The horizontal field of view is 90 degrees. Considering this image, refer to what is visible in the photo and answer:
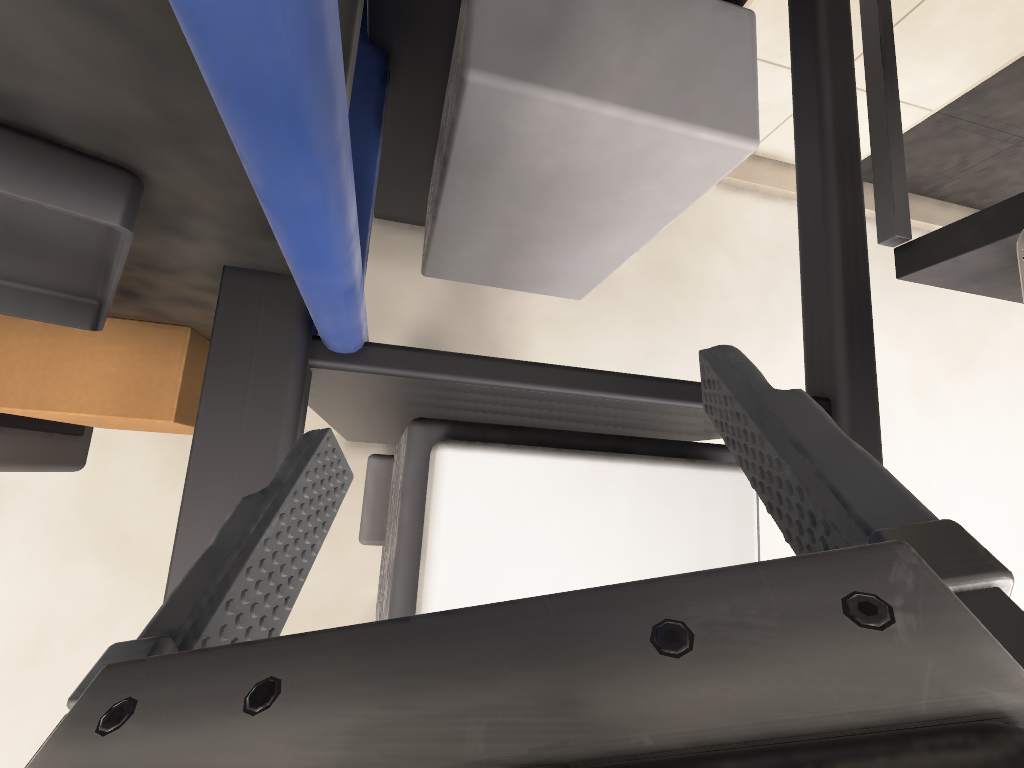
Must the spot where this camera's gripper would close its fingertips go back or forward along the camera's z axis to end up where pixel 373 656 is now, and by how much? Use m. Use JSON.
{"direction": "back", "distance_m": 0.090}

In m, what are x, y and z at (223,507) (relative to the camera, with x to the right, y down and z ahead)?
(-0.149, 0.064, 0.263)

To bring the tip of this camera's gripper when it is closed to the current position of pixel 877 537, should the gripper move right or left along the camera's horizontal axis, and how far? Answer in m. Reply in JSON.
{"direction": "right", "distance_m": 0.054}

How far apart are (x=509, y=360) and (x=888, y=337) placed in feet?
5.148

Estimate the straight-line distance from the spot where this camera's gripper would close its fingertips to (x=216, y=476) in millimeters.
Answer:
194

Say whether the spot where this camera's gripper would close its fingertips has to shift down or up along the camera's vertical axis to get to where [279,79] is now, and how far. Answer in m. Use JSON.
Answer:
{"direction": "up", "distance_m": 0.065}

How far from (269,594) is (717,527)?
387 millimetres

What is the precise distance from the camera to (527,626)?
63 millimetres

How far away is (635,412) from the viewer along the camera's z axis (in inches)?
15.48

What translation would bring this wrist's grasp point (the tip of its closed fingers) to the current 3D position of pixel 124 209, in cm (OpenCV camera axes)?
(-14.5, -7.5, 3.5)

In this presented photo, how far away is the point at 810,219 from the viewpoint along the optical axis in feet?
1.383

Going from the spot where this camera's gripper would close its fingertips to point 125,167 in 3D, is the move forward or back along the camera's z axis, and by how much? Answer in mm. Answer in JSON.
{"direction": "forward", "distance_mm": 39}

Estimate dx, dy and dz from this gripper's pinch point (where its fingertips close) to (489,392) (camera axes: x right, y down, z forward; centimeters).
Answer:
(-1.6, -0.4, 19.0)

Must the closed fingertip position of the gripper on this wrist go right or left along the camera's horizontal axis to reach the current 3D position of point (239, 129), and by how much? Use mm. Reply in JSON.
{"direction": "left", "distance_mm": 58}

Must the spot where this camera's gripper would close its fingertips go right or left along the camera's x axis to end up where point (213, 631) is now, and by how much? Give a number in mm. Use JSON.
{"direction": "left", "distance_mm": 57}

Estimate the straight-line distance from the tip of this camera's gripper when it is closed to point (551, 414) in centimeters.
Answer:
28.4

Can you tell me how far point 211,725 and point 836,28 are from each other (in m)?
0.602

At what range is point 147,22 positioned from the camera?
0.128 metres

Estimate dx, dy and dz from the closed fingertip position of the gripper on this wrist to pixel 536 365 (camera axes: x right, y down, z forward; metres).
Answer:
(0.015, -0.022, 0.176)

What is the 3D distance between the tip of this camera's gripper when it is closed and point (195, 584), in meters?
0.088
